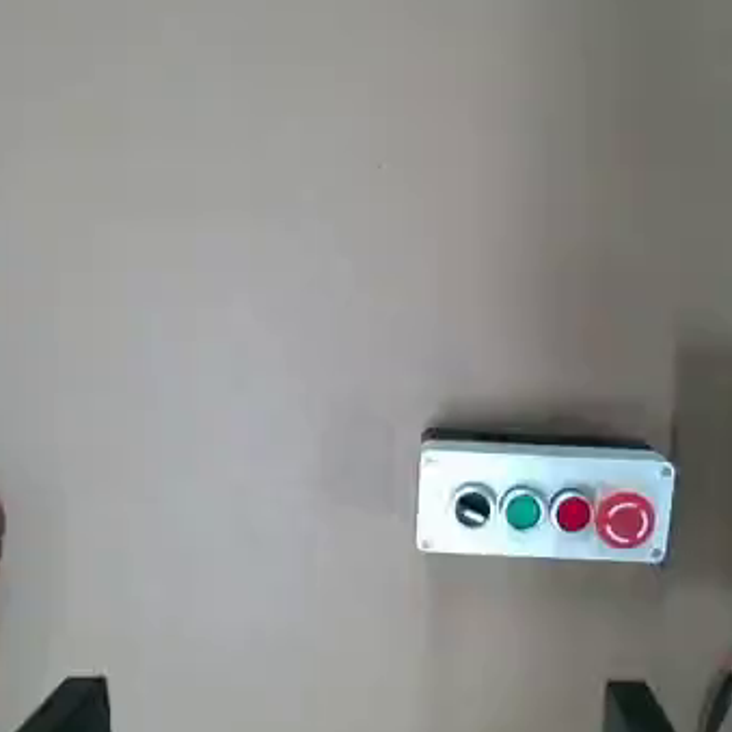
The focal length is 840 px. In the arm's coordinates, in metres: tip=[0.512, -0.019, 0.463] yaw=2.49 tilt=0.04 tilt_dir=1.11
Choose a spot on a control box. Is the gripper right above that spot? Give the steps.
Control box: at (502, 497)
Spot straight below the gripper: (402, 386)
Offset right in the image ~ 0.067 m
Offset up in the image ~ -0.066 m
Image right, in the arm's axes = (cos(yaw), sin(yaw)) = (cos(2.49), sin(2.49)) = (-0.795, 0.606)
Image up, in the arm's axes = (-sin(yaw), cos(yaw)) = (-0.606, -0.795)
Move = offset right * image right + offset up * image up = 0.067 * (-0.795, 0.606) + (-0.066) * (-0.606, -0.795) = (-0.013, 0.093) m
Goal = tip + move = (0.512, -0.019) + (-0.013, 0.093) = (0.499, 0.074) m
Length of the move = sqrt((-0.013)**2 + 0.093**2) = 0.094 m
Lined up (within 0.02 m)? 0.094 >= 0.02, so no
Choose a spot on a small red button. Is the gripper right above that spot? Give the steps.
Small red button: at (627, 517)
Spot straight below the gripper: (402, 386)
Offset right in the image ~ 0.147 m
Offset up in the image ~ -0.076 m
Image right, in the arm's axes = (cos(yaw), sin(yaw)) = (cos(2.49), sin(2.49)) = (-0.795, 0.606)
Image up, in the arm's axes = (-sin(yaw), cos(yaw)) = (-0.606, -0.795)
Move = offset right * image right + offset up * image up = 0.147 * (-0.795, 0.606) + (-0.076) * (-0.606, -0.795) = (-0.071, 0.150) m
Goal = tip + move = (0.512, -0.019) + (-0.071, 0.150) = (0.441, 0.131) m
Length of the move = sqrt((-0.071)**2 + 0.150**2) = 0.166 m
Lined up (within 0.02 m)? 0.166 >= 0.02, so no
